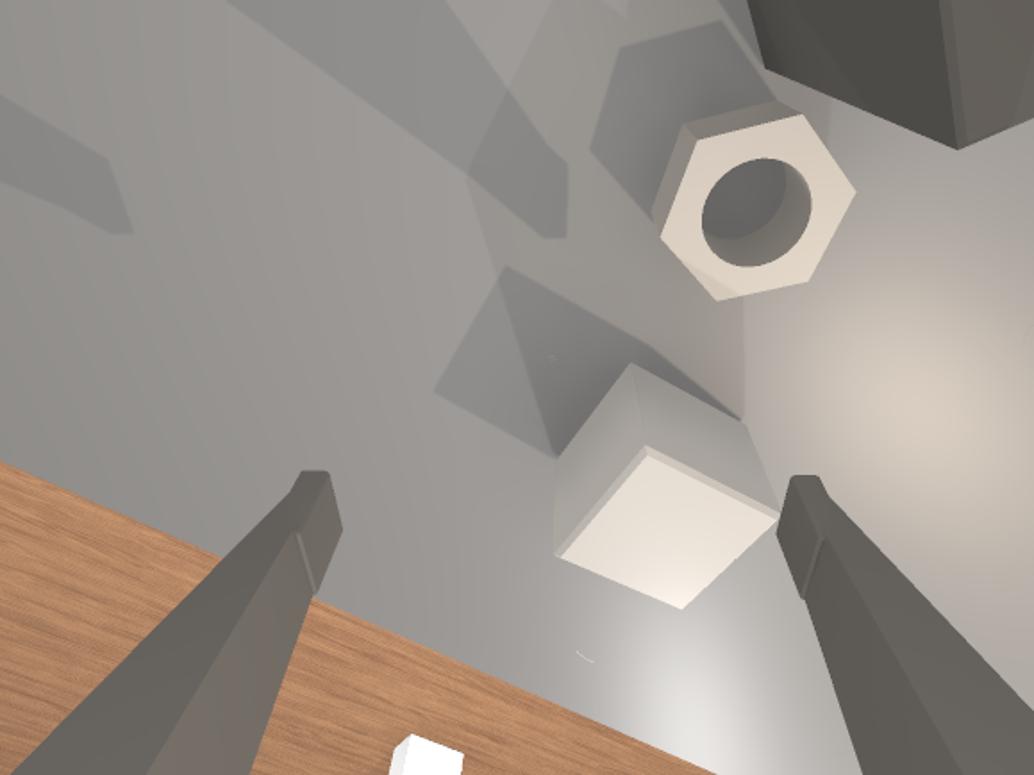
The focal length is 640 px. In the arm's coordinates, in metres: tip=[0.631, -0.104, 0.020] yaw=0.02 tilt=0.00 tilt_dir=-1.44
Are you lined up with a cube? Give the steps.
Cube: at (659, 490)
Spot straight below the gripper: (561, 358)
Error right in the picture: about 0.026 m
Error up in the picture: about -0.014 m
Picture right, in the arm's axes = (cos(yaw), sin(yaw)) = (cos(0.02), sin(0.02)) = (1.000, 0.020)
Picture up, in the arm's axes = (-sin(yaw), cos(yaw)) = (-0.020, 1.000)
Move = error right * picture right + error up * picture up = 0.026 * (1.000, 0.020) + (-0.014) * (-0.020, 1.000) = (0.026, -0.013) m
Goal = tip + move = (0.631, -0.104) + (0.026, -0.013) = (0.657, -0.117) m
Length of the move = sqrt(0.026^2 + (-0.013)^2) = 0.029 m
Lined up (within 0.02 m)? 0.029 >= 0.02, so no
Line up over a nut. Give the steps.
Nut: at (790, 225)
Spot straight below the gripper: (561, 358)
Error right in the picture: about 0.056 m
Error up in the picture: about 0.044 m
Picture right, in the arm's axes = (cos(yaw), sin(yaw)) = (cos(0.02), sin(0.02)) = (1.000, 0.020)
Picture up, in the arm's axes = (-sin(yaw), cos(yaw)) = (-0.020, 1.000)
Move = error right * picture right + error up * picture up = 0.056 * (1.000, 0.020) + 0.044 * (-0.020, 1.000) = (0.055, 0.045) m
Goal = tip + move = (0.631, -0.104) + (0.055, 0.045) = (0.686, -0.059) m
Length of the move = sqrt(0.055^2 + 0.045^2) = 0.071 m
Lined up before moving (within 0.02 m)? 0.071 >= 0.02, so no
